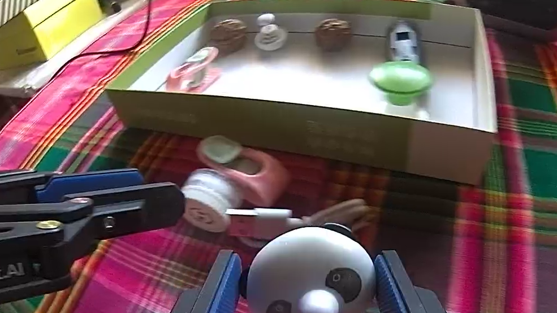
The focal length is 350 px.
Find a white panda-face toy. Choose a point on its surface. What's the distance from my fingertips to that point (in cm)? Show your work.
Where the fingertips would meet: pixel (306, 267), depth ≈ 12.9 cm
White panda-face toy: pixel (311, 281), depth ≈ 10.6 cm
Forward = object depth - fingertip depth = 10.6 - 12.9 = -2.3 cm
Right of the fingertips ≈ 0.1 cm
Down from the fingertips ≈ -0.2 cm
Total distance = √(forward² + right² + down²) = √((-2.3)² + 0.1² + (-0.2)²) = 2.3 cm
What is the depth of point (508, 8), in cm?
23.8
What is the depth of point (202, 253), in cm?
15.4
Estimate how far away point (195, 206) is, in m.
0.148
